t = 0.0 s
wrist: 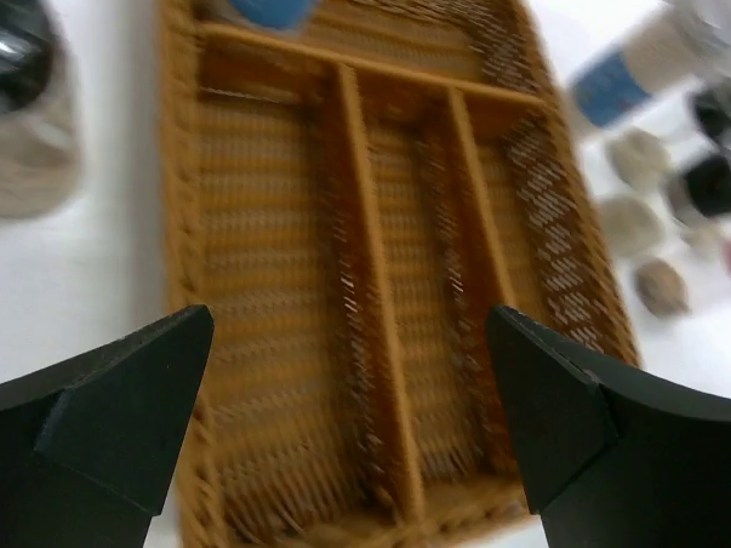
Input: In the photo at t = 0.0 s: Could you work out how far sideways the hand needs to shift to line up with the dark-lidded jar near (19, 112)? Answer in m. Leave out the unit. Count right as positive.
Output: -0.119
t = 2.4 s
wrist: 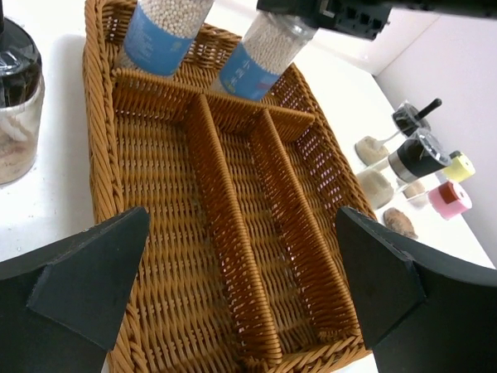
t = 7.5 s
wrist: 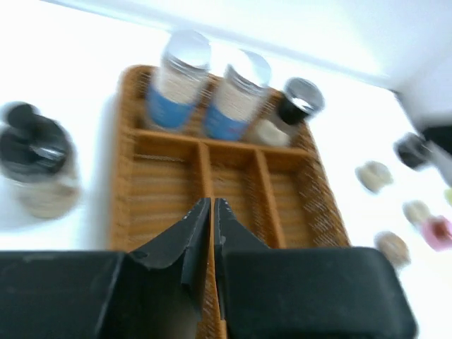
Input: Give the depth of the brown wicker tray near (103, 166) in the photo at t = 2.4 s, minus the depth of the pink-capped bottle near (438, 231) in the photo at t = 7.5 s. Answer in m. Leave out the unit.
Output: -0.160
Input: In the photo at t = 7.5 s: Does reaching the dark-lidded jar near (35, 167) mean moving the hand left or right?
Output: left
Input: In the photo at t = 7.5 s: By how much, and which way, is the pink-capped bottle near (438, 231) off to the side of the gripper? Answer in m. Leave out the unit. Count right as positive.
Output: 0.311
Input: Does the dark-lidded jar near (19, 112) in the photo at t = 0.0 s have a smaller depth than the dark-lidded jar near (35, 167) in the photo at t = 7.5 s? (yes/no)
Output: yes
